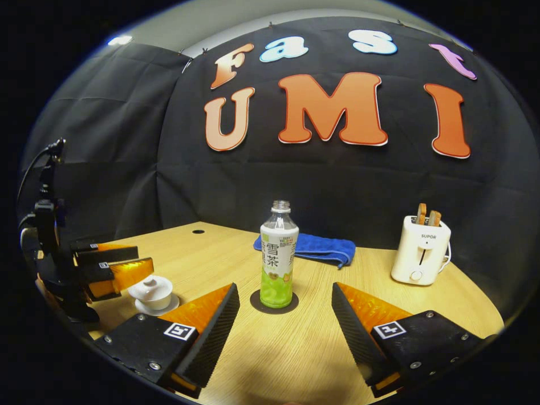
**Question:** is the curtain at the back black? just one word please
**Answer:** yes

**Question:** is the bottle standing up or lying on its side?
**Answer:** it's standing upright.

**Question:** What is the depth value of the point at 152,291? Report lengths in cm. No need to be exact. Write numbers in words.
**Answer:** Twenty-one centimetres.

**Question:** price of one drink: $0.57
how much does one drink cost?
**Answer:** $0.57

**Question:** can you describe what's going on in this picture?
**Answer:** a wooden table holds a bottle on a dark round mat, a folded blue cloth, a white toaster with bread in it and a small white cup-like item on a saucer. orange and black gripper fingers reach in from the bottom, and another gripper is at the left. behind it all is a black curtain with big colourful letters spelling "fast umi".

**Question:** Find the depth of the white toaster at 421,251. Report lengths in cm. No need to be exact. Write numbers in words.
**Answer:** Twenty-six centimetres.

